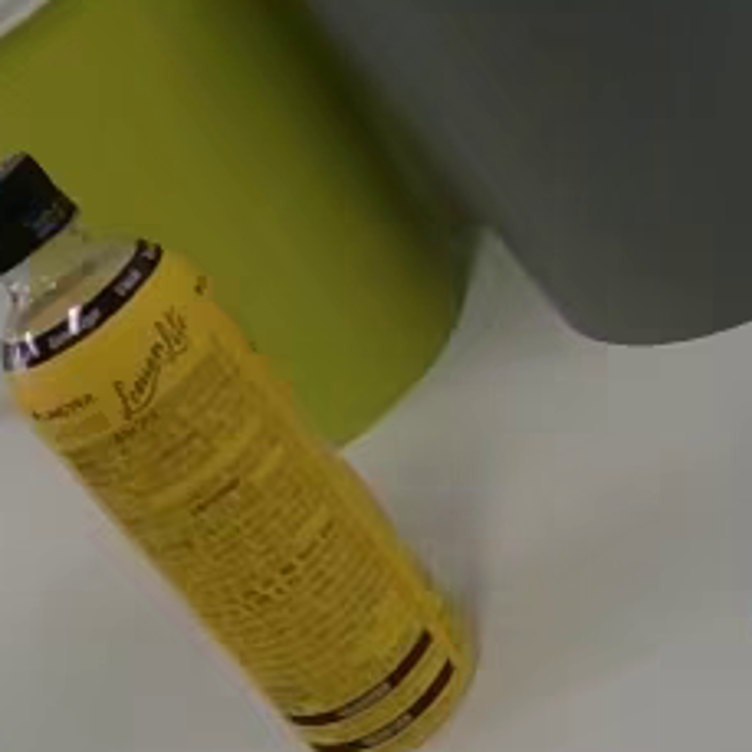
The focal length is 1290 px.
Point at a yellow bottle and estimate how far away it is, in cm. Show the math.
Location: (231, 504)
Edge pixels: (119, 527), (283, 396)
Span in the image = sqrt((283 - 119)^2 + (527 - 396)^2) = 210 px
Real span: about 5.8 cm
Distance from the camera = focal length * real span / span in the image = 1290 * 5.8 / 210 = 35.6 cm
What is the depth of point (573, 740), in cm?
35.0
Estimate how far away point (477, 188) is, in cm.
48.5
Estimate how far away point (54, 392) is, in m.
0.339
